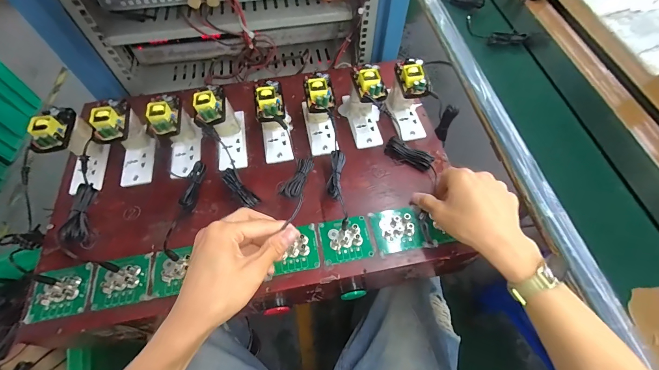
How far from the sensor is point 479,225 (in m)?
0.34

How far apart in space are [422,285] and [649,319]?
1.015ft

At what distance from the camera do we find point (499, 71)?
0.65 meters

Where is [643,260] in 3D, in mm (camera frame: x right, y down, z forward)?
(464, 112, 466)

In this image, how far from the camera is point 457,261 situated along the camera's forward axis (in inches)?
17.88

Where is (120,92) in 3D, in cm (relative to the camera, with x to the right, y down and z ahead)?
(-40.2, -17.8, 60.4)

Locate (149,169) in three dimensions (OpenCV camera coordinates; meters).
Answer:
(-0.281, -0.024, 0.492)

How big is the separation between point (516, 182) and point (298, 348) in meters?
0.84

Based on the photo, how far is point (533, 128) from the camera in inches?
24.30

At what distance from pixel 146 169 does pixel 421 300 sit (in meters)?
0.53

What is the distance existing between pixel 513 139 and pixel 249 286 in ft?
1.54

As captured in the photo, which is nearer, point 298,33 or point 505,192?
point 505,192

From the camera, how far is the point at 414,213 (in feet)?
1.48

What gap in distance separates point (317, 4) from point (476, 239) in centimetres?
50.8

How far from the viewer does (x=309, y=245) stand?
1.409ft

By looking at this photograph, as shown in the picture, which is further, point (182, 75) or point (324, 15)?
point (182, 75)

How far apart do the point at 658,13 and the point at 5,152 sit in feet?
7.61

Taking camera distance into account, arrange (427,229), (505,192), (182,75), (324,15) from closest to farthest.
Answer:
1. (505,192)
2. (427,229)
3. (324,15)
4. (182,75)

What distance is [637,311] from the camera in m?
0.40

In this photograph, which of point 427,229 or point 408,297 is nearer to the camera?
point 427,229

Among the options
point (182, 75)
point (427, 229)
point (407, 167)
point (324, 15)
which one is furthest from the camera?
point (182, 75)

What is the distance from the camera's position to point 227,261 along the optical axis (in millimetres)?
298

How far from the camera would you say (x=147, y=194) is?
473mm
